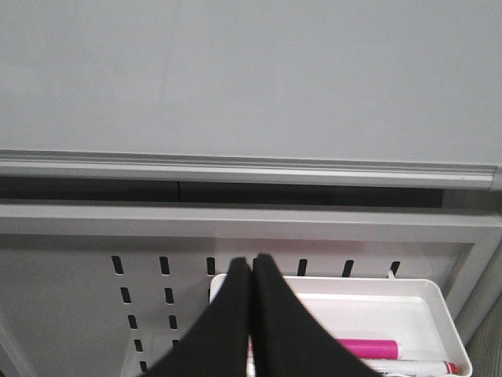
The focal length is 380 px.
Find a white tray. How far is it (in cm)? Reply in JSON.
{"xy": [407, 306], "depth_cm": 35.3}
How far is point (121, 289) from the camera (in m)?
0.365
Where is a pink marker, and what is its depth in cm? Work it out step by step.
Location: (365, 348)
Endpoints: (368, 340), (368, 358)
Size in pixels = 358 - 340 = 18 px
True size: about 1.4 cm
Depth = focal length * true size / size in pixels = 380 * 1.4 / 18 = 29.6 cm
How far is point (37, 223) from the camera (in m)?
0.298
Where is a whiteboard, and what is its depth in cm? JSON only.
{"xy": [251, 78], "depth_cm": 23.7}
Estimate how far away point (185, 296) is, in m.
0.375
